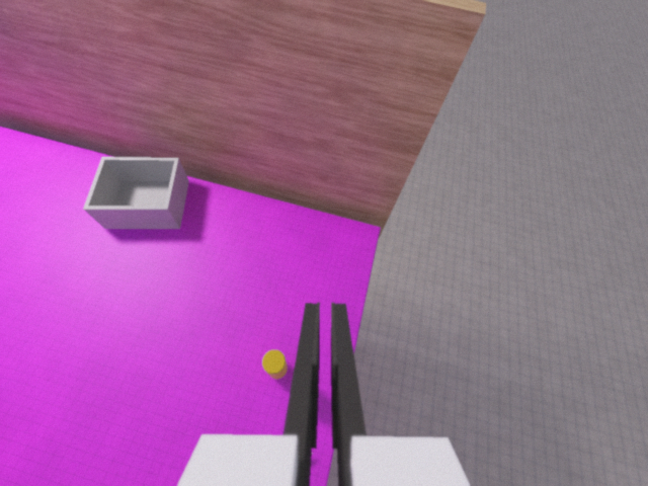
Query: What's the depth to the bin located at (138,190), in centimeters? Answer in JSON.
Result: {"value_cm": 55.9}
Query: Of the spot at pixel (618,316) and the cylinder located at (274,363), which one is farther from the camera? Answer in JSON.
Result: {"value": "spot at pixel (618,316)"}
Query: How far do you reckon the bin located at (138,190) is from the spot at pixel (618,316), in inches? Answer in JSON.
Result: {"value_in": 73.3}
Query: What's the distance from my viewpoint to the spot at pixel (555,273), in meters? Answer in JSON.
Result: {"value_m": 1.459}
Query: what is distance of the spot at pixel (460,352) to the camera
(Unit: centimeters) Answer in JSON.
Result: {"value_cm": 125.9}
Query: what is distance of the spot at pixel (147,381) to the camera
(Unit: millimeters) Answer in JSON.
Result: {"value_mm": 424}
